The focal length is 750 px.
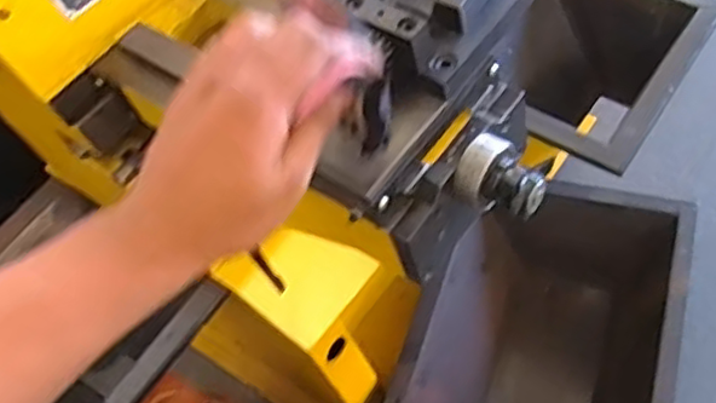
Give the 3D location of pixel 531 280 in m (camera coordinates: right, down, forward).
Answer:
(0.260, 0.118, 1.095)

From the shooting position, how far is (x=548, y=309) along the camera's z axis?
107.2cm

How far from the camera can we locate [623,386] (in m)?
0.938

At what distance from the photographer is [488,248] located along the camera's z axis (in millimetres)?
1125

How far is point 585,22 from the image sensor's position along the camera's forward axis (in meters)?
0.957

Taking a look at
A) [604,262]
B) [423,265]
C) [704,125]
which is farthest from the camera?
[704,125]

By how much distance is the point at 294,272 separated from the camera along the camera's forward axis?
0.827m

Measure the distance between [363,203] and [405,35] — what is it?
11.2cm

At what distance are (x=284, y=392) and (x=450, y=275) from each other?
11.22 inches

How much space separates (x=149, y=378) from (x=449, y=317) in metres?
0.419

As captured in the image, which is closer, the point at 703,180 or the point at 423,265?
the point at 423,265

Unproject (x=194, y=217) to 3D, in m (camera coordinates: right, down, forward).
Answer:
(-0.075, 0.007, 0.373)

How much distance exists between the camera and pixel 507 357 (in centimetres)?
108.4

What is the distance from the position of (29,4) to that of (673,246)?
790 millimetres

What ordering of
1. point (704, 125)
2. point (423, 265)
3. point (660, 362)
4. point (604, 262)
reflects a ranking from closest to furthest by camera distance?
point (423, 265) < point (660, 362) < point (604, 262) < point (704, 125)

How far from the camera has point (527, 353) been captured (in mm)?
1070

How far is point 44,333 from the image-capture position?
37.4cm

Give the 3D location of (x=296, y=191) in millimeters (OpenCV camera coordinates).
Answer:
(-29, -5, 387)

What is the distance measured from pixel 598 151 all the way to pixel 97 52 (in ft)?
1.604

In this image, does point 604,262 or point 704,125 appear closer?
point 604,262

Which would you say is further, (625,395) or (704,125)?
(704,125)

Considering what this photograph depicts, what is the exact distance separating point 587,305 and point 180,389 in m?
0.545

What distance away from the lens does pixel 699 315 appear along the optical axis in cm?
99.4
